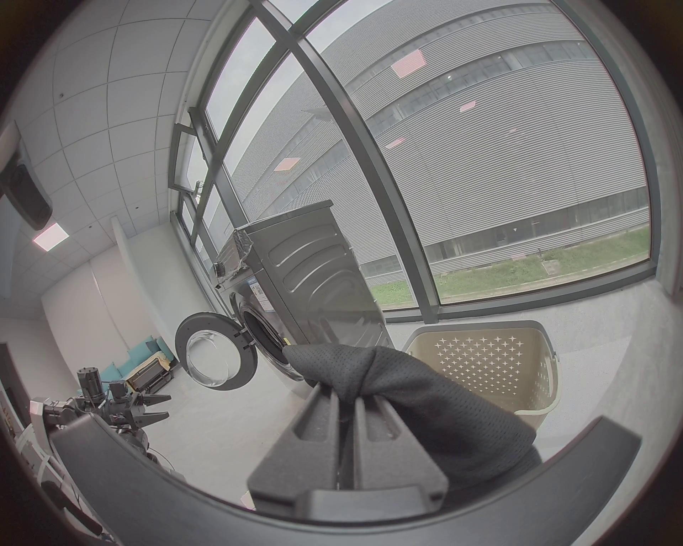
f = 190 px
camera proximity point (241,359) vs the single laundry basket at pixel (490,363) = the single laundry basket at pixel (490,363)
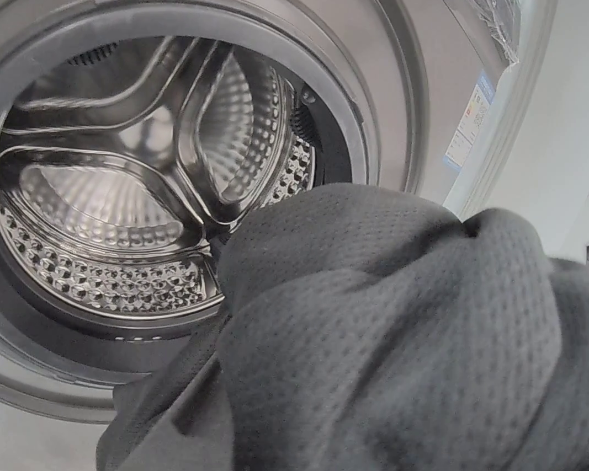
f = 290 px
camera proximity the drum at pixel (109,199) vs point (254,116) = the drum at pixel (109,199)
